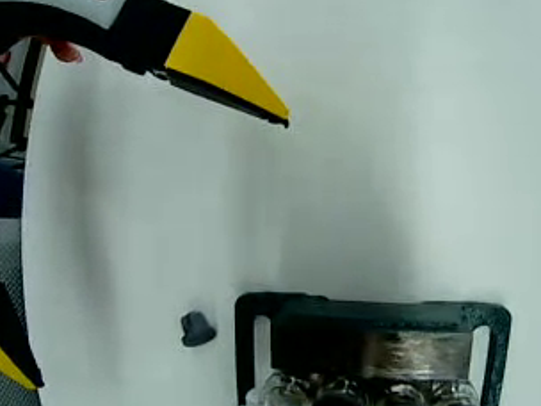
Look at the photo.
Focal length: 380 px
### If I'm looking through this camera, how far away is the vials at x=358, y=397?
0.122 m.

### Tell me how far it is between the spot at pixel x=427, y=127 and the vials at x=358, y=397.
0.128 m.

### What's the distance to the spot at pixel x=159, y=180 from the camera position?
0.208 m.

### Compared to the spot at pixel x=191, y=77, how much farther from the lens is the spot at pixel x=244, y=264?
0.079 m.

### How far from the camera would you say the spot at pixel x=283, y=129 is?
0.190 m.

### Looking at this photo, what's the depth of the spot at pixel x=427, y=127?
0.171 m.

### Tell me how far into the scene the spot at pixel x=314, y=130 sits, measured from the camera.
0.186 m.

